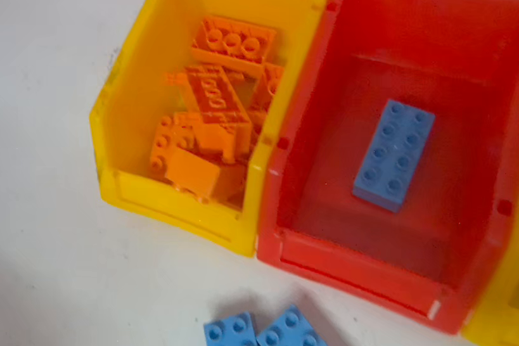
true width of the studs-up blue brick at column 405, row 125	3.3 centimeters.
